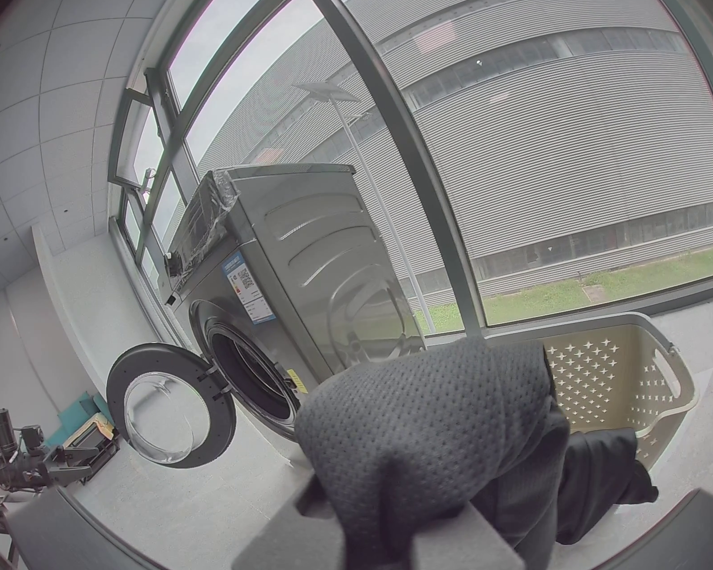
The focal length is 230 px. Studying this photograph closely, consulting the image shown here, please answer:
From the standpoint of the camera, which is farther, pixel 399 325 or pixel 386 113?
pixel 386 113

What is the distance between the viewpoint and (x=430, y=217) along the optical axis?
777 millimetres

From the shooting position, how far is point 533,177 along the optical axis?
67.6 centimetres

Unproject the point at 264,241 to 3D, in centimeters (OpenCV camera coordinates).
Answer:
(-13.7, -6.7, 33.6)

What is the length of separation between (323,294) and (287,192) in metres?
0.193

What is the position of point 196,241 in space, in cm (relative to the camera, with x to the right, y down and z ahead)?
(-26.7, -7.7, 34.7)

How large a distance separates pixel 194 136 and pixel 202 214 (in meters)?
1.801

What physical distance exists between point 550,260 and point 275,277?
3.211 feet

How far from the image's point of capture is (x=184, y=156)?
1.471 m

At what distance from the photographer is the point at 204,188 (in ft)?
0.976

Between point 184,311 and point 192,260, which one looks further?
point 184,311

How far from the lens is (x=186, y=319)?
0.581m

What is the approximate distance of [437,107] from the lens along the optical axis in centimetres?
73.5

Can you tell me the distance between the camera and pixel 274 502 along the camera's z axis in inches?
23.45

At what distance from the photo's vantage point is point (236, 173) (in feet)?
1.041

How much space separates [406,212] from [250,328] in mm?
768

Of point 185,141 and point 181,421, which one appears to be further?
point 185,141
